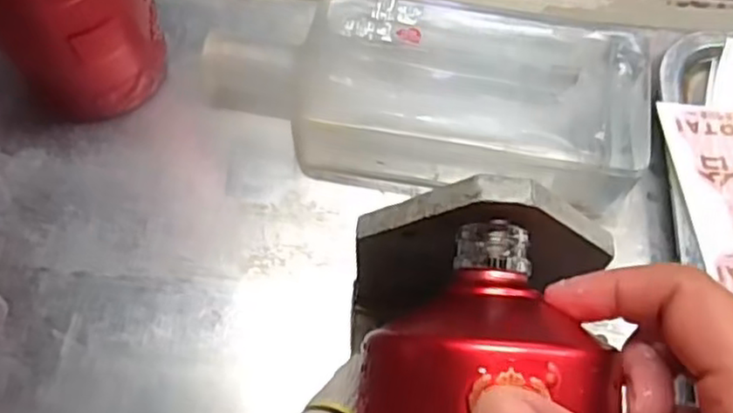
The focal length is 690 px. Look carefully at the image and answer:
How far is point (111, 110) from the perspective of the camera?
0.376 m

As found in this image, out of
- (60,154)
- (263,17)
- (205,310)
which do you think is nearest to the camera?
(205,310)

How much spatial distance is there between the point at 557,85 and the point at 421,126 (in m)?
0.072

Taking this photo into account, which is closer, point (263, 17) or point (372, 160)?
point (372, 160)

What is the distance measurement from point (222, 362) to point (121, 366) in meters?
0.046

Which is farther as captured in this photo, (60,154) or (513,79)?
(60,154)

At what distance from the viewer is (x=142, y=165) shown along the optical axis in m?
0.372

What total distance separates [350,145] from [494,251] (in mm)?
134

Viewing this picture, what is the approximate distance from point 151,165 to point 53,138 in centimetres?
5.6

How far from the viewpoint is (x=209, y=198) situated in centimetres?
36.7

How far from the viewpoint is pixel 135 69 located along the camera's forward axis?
361 millimetres

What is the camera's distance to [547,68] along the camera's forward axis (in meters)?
0.341

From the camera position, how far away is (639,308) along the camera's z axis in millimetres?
203

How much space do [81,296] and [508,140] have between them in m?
0.220

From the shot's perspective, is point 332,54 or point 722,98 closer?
point 332,54

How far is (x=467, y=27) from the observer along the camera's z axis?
13.69 inches

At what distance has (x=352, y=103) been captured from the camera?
33.4 centimetres

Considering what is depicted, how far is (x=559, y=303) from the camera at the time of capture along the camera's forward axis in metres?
0.217

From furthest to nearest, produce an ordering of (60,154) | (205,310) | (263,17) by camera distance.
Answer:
(263,17), (60,154), (205,310)

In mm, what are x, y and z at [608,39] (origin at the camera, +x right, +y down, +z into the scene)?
(126, -87, 354)

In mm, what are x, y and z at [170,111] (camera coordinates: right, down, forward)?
(-108, -53, 388)

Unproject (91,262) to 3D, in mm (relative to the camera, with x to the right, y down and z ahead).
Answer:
(-137, 28, 349)
